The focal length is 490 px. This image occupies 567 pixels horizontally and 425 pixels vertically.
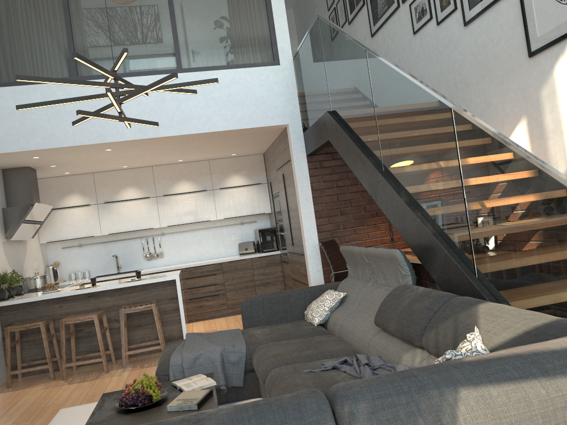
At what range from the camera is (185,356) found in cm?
351

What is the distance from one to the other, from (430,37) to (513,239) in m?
3.32

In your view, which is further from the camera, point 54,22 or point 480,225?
point 54,22

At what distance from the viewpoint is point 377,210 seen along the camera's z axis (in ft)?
19.3

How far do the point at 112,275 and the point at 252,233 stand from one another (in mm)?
2246

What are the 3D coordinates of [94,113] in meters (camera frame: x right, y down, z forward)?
(-1.05, -0.55, 2.73)

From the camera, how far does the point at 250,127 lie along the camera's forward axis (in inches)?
223

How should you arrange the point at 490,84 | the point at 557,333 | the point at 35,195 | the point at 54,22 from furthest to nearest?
1. the point at 35,195
2. the point at 54,22
3. the point at 490,84
4. the point at 557,333

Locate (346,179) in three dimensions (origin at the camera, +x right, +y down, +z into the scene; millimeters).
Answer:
(749, -392, 5849)

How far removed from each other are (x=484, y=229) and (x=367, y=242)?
3.34 meters

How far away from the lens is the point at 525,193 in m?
2.18

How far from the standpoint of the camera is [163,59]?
5.57m

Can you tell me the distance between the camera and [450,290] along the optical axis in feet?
9.36

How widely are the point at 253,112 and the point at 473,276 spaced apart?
3648mm

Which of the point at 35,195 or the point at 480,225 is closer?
the point at 480,225

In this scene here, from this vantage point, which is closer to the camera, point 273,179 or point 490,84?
point 490,84

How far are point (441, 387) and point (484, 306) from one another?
94 cm

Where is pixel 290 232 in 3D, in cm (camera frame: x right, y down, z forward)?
(9, 26, 643)

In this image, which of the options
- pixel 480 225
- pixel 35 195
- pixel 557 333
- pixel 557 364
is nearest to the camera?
pixel 557 364

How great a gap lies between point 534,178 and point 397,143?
1.36 metres

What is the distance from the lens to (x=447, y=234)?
2.89 m

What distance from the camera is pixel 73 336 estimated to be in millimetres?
5243

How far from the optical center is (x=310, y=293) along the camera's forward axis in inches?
172
